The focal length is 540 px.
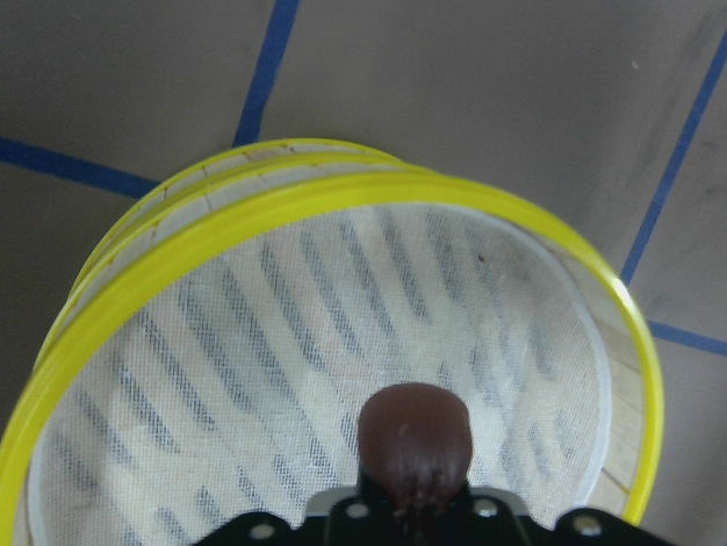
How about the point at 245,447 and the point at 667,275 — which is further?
the point at 667,275

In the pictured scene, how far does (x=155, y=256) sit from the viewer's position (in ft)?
0.454

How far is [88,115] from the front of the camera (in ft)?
0.732

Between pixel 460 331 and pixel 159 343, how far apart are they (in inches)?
4.26

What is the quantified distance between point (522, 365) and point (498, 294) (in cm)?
3.4

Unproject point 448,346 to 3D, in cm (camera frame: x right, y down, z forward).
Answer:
(3.3, 2.9, 20.8)

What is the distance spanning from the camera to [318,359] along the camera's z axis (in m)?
0.196

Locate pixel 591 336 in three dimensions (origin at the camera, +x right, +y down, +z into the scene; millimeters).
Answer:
(88, 24, 208)

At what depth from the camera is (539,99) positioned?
0.283 meters

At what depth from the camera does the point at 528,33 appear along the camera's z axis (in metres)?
0.271

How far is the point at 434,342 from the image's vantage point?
0.206 m

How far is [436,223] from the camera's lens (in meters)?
0.187

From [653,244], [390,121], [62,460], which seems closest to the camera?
[62,460]

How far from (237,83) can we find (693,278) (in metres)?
0.310

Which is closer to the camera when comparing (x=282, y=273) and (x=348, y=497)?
(x=348, y=497)

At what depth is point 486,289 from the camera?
0.202 meters

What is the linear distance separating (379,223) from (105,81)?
0.133 metres

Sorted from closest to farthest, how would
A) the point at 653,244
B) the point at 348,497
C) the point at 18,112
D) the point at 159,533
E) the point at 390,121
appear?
the point at 348,497 < the point at 159,533 < the point at 18,112 < the point at 390,121 < the point at 653,244

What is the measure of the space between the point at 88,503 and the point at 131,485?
14mm

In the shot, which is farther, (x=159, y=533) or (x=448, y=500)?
(x=159, y=533)

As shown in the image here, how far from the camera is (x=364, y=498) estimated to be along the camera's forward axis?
118mm

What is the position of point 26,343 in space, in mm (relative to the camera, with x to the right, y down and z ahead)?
(-151, 31, 241)

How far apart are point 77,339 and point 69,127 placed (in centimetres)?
12.5
